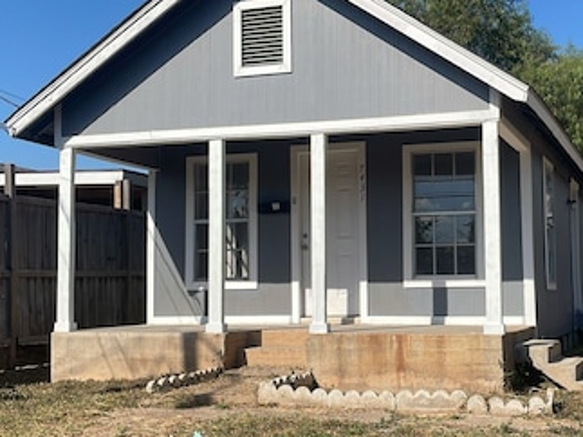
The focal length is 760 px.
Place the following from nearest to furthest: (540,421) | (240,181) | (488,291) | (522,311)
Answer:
1. (540,421)
2. (488,291)
3. (522,311)
4. (240,181)

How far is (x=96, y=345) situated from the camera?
29.9ft

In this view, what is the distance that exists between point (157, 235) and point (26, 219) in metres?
1.66

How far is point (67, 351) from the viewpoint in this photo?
30.1 feet

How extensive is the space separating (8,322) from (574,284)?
882 cm

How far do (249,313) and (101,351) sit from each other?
203 cm

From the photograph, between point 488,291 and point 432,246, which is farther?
point 432,246

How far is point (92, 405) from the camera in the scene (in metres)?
7.32

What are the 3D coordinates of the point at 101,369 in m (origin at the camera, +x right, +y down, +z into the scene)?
(-2.16, 1.74, 9.07)

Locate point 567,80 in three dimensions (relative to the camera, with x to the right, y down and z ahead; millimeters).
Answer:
(8291, -4180, 21975)

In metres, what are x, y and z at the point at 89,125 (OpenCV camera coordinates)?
(-2.42, -1.12, 9.66)

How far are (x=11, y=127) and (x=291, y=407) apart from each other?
521 centimetres

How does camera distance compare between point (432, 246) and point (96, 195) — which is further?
point (96, 195)

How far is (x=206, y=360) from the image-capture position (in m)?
8.71

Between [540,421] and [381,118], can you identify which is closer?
[540,421]

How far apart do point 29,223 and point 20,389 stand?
103 inches

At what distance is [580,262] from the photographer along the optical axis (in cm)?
1332

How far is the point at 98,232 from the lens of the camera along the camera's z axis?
1153 centimetres

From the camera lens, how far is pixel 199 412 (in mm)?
6720

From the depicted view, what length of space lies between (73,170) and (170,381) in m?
3.19

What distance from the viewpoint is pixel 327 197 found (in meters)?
10.1

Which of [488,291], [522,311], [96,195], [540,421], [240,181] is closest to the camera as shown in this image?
[540,421]

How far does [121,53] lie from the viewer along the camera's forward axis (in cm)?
938
